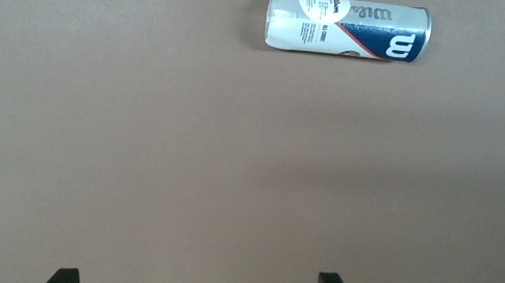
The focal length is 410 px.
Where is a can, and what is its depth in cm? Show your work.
Pixel: (306, 23)
Endpoints: (267, 18), (429, 36)
Size in the image = sqrt((429 - 267)**2 + (36 - 18)**2) = 163 px
Real size ~ 21.6 cm
Depth = focal length * real size / size in the image = 410 * 21.6 / 163 = 54.3 cm
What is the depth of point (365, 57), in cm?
60.6
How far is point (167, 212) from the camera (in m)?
0.66
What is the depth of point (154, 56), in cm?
60.8
